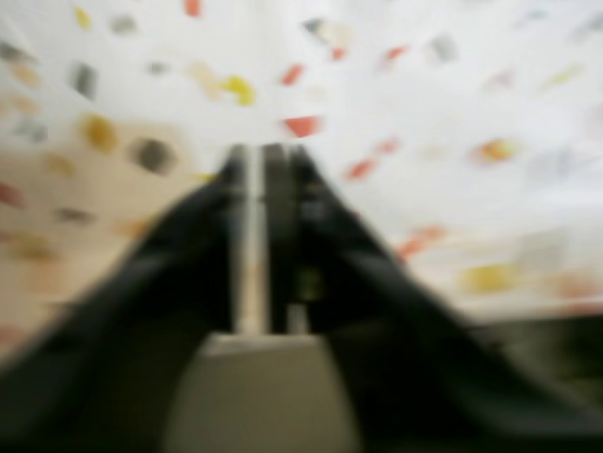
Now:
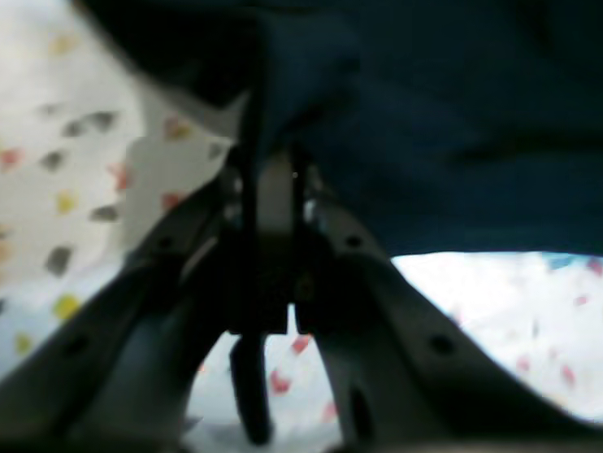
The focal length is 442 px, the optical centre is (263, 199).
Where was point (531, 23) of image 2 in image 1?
out of view
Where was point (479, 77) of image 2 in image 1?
out of view
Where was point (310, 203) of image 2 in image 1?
on the gripper
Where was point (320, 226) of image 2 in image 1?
on the gripper
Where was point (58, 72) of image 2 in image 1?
out of view
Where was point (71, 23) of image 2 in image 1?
out of view
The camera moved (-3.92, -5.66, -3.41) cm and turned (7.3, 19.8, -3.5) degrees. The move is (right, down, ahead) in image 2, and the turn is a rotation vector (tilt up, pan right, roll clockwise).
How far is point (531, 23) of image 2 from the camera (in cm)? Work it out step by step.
In image 1: out of view, so can't triangulate
Depth by eye ≈ 19.3 cm
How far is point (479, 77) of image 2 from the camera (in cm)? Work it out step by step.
In image 1: out of view, so can't triangulate
Depth by eye ≈ 19.2 cm
